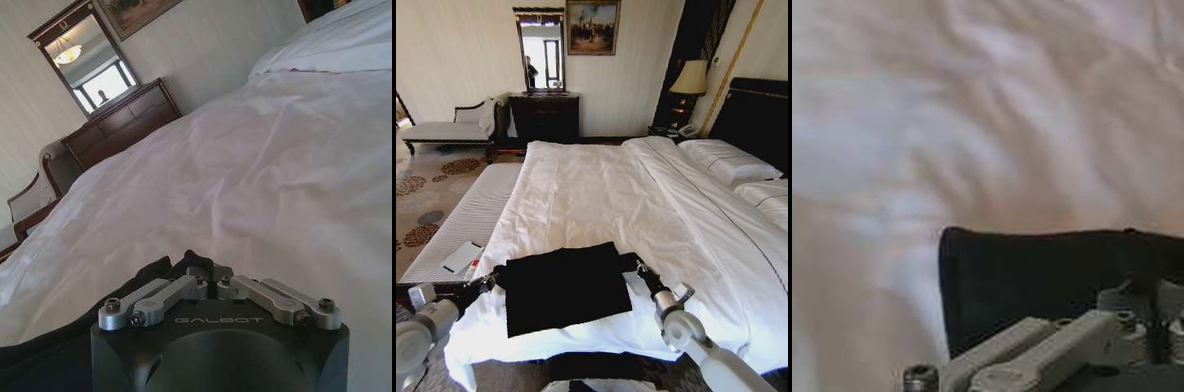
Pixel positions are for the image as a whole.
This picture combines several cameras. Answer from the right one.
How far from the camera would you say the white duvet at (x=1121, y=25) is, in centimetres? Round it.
Approximately 61 cm.
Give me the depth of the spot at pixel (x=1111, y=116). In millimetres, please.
Approximately 500 mm.
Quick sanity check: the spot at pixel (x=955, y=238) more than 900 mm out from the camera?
Nope.
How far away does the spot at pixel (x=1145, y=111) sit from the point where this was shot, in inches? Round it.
Approximately 20 in.
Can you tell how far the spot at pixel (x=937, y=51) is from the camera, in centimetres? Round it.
Approximately 51 cm.
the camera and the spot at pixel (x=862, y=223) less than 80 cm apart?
Yep.
